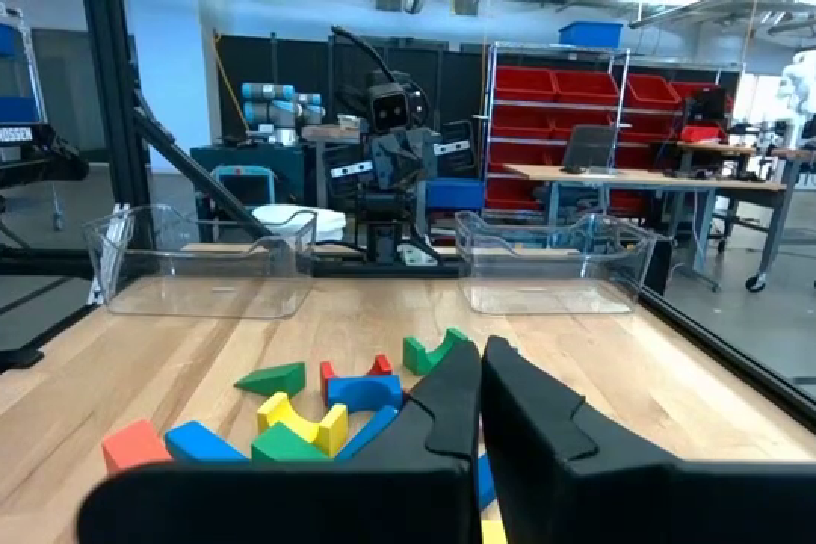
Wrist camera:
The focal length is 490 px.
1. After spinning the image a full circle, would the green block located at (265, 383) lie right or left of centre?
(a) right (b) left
(b)
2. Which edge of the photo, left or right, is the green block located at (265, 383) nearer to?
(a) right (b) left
(b)
